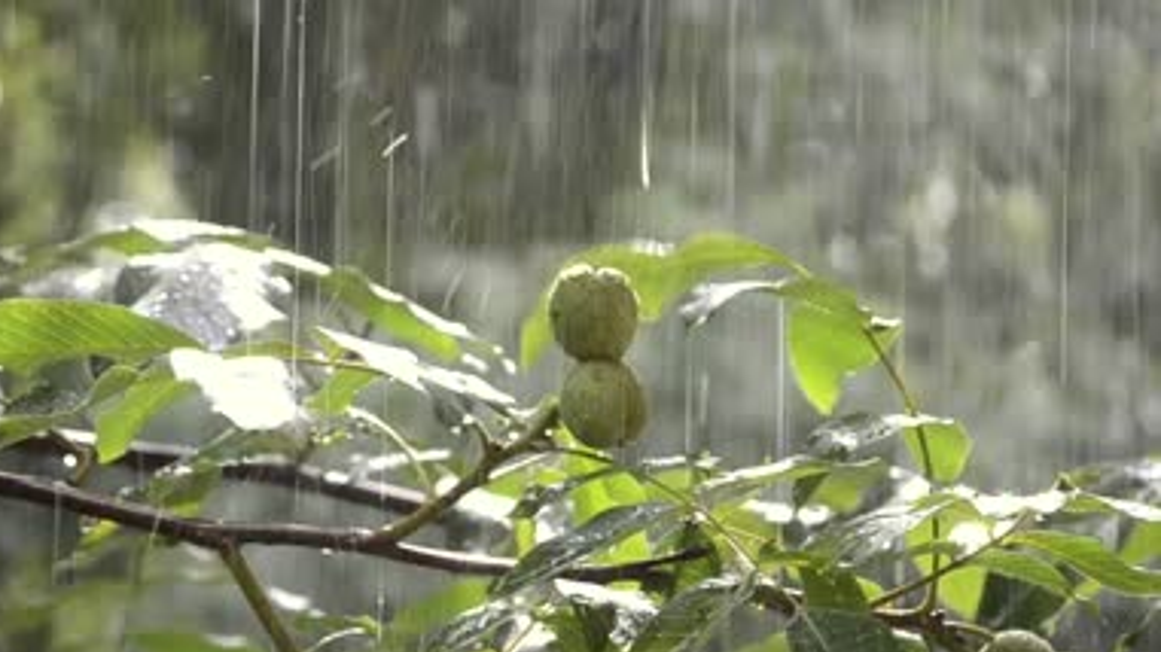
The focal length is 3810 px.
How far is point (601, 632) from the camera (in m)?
1.59
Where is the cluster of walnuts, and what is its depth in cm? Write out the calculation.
Location: (598, 354)
Opposite edges: (586, 266), (607, 446)
Apparent size = √((607 - 586)² + (446 - 266)²) = 181 px
Real size ≈ 7.9 cm
Distance from the camera = focal length · real size / apparent size = 3810 · 7.9 / 181 = 166.3 cm
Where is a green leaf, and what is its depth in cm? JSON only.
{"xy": [41, 336], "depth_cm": 162.8}
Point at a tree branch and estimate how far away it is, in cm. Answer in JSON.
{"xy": [242, 528], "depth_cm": 173.2}
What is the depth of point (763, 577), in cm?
154.4
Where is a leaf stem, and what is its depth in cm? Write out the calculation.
Location: (921, 458)
Opposite edges: (866, 327), (937, 604)
Apparent size = √((937 - 866)² + (604 - 327)²) = 286 px
Real size ≈ 12.7 cm
Distance from the camera = focal length · real size / apparent size = 3810 · 12.7 / 286 = 169.2 cm
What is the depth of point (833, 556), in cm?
155.4
